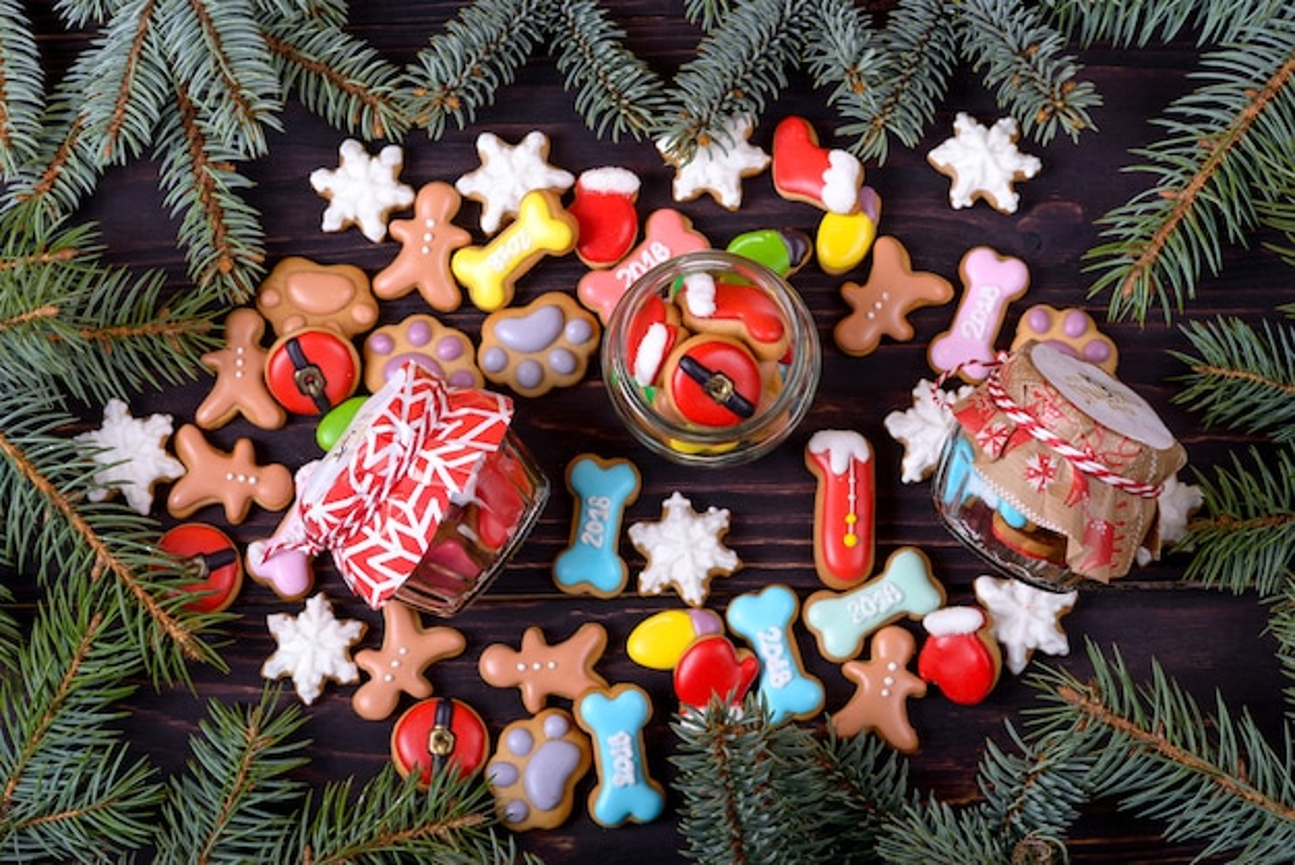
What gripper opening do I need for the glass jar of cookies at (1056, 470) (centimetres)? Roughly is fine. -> 8 cm
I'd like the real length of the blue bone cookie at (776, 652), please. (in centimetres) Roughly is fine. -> 5 cm
